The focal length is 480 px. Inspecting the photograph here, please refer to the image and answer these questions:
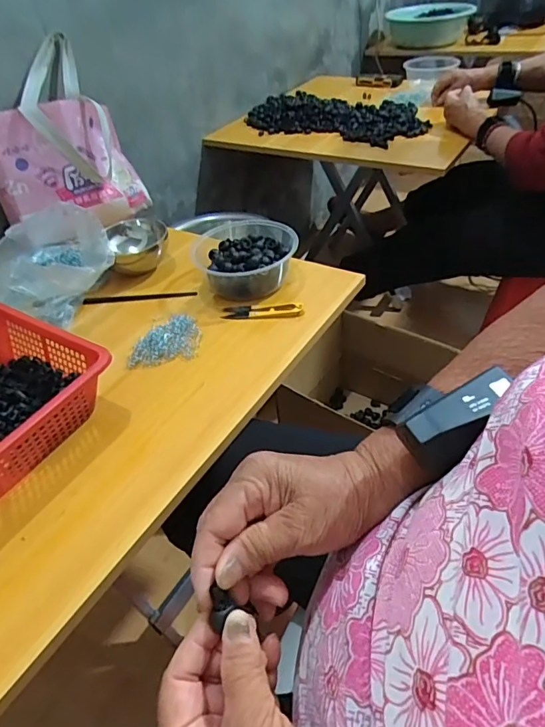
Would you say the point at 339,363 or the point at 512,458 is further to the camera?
the point at 339,363

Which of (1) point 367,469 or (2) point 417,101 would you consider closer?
(1) point 367,469

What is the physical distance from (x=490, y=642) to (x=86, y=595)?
31.8cm

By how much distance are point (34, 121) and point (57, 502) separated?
55.9 cm

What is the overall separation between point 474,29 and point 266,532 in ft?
6.48

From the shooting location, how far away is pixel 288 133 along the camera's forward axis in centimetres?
107.3

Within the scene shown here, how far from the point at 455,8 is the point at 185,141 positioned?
999 millimetres

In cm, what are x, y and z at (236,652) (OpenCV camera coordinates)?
(-1.9, 15.4, 25.3)

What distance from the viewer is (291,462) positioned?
29.0 centimetres

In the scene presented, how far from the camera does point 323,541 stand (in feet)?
0.90

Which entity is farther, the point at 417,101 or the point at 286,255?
the point at 417,101

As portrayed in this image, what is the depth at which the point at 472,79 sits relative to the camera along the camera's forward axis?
110.4 centimetres

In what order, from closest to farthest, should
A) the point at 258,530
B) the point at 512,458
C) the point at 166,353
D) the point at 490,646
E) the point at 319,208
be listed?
the point at 490,646
the point at 512,458
the point at 258,530
the point at 166,353
the point at 319,208

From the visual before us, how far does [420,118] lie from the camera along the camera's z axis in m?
1.09

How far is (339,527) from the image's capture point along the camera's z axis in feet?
0.91

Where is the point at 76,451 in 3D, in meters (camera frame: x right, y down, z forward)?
(-0.197, 0.089, 0.480)

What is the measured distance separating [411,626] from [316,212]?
5.495ft

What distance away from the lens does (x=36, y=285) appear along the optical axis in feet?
2.01

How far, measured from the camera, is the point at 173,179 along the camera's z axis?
1.11 metres

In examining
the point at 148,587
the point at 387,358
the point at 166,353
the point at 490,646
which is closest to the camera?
the point at 490,646

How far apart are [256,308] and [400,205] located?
1042 mm

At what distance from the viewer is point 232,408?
499 millimetres

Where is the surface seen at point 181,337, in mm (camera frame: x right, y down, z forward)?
(-112, -31, 581)
